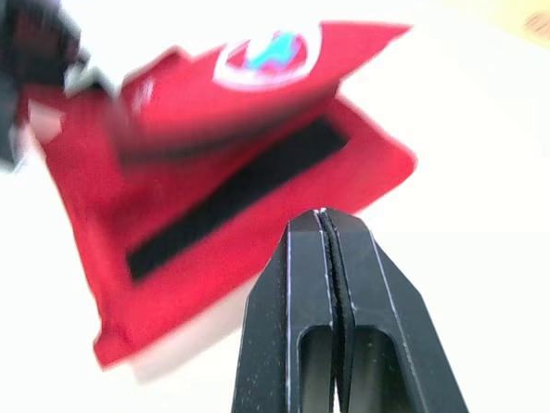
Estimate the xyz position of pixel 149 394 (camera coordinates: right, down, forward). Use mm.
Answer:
(-56, 84, 162)

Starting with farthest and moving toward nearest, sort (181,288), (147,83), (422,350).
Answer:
(147,83) > (181,288) > (422,350)

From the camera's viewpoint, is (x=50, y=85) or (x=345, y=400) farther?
(x=50, y=85)

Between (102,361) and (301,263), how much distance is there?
124 millimetres

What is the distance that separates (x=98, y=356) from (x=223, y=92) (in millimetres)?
133

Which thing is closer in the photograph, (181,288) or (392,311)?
(392,311)

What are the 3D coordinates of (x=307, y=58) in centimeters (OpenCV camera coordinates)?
(1.6, -7.3, 17.7)

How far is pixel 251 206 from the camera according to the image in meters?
0.17

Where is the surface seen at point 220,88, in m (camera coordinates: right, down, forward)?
(-0.028, -0.061, 0.185)

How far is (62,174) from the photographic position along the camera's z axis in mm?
193

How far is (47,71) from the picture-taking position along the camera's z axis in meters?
0.19

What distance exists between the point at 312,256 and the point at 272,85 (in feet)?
0.41

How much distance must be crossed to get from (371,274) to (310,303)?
1.3 cm

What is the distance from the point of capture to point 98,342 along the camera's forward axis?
0.15 metres

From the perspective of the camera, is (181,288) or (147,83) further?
(147,83)

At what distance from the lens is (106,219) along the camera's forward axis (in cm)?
18.1

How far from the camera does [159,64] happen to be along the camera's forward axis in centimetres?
22.4

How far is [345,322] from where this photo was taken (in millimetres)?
60

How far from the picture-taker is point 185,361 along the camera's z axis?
170 mm

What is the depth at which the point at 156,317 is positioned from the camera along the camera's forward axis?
0.15m

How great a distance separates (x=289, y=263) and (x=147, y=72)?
0.645 feet

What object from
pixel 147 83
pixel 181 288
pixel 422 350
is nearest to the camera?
pixel 422 350
